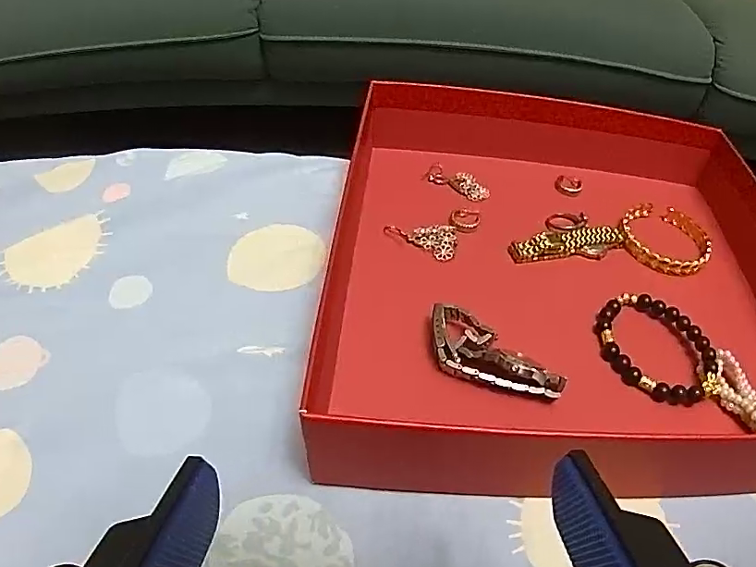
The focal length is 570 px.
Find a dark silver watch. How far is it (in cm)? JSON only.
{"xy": [492, 355], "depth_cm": 23.8}
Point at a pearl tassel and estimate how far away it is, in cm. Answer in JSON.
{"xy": [755, 401], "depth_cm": 22.2}
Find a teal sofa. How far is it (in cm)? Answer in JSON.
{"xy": [477, 5], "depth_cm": 72.2}
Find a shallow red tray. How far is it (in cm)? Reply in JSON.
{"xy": [508, 457], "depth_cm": 18.3}
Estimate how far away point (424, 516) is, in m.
0.202
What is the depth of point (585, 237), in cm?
30.2
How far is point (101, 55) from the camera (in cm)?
75.8
